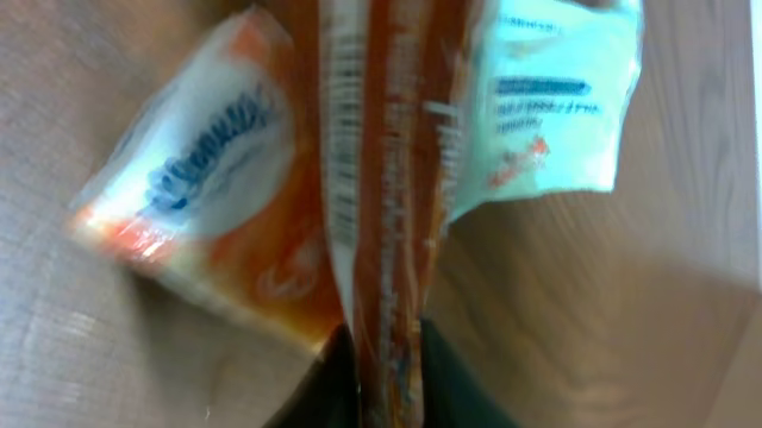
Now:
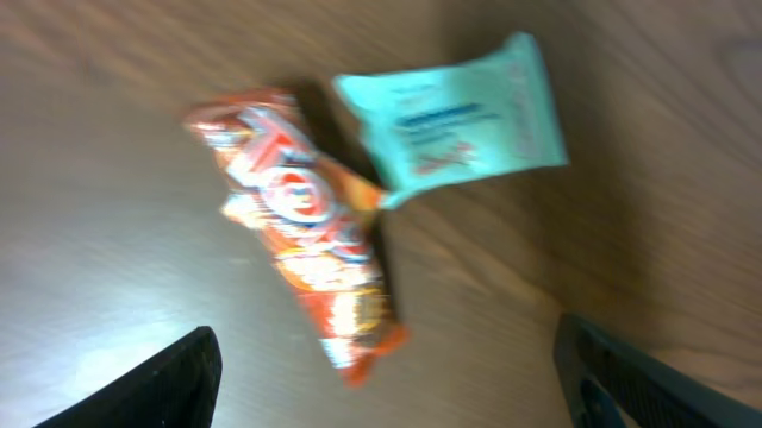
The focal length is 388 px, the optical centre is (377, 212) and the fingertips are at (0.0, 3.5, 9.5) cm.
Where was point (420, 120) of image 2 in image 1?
[515, 87]
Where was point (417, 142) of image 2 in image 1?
[501, 125]
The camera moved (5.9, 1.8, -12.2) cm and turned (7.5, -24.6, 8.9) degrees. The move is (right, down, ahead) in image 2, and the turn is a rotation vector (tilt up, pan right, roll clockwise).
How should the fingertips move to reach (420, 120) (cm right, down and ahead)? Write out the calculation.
Same point in image 1: (515, 87)
Lens distortion: small
With the camera's turn undone = (515, 87) rotated by (-7.5, 24.6, -8.9) degrees = (714, 75)
Disparity in x = 714 - 420 = 294 px
Pixels from centre = 714 - 377 = 337 px
Depth = (focal length * move right - pixels from centre * move ahead) / disparity = (388 * 5.9 - 337 * (-12.2)) / 294 = (2289.2 - (-4111.4)) / 294 = 6400.6 / 294 = 21.8 cm
Right of the camera = (x - centre x) * depth / focal length = (420 - 377) * 21.8 / 388 = 2.4 cm
Down from the camera = (y - centre y) * depth / focal length = (120 - 212) * 21.8 / 388 = -5.2 cm
From the fingertips = (right, down, depth) - fingertips = (2.4, -5.2, 21.8) - (0.0, 3.5, 9.5) = (2.4, -8.7, 12.3) cm
Between the fingers? no
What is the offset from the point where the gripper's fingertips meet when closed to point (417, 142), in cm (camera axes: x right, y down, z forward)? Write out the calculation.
Same point in image 1: (501, 125)
Lens distortion: small
With the camera's turn undone = (501, 125) rotated by (-7.5, 24.6, -8.9) degrees = (705, 124)
Disparity in x = 705 - 417 = 288 px
Pixels from centre = 705 - 377 = 328 px
Depth = (focal length * move right - pixels from centre * move ahead) / disparity = (388 * 5.9 - 328 * (-12.2)) / 288 = (2289.2 - (-4001.6)) / 288 = 6290.8 / 288 = 21.8 cm
Right of the camera = (x - centre x) * depth / focal length = (417 - 377) * 21.8 / 388 = 2.2 cm
Down from the camera = (y - centre y) * depth / focal length = (142 - 212) * 21.8 / 388 = -3.9 cm
From the fingertips = (right, down, depth) - fingertips = (2.2, -3.9, 21.8) - (0.0, 3.5, 9.5) = (2.2, -7.4, 12.3) cm
Between the fingers? no
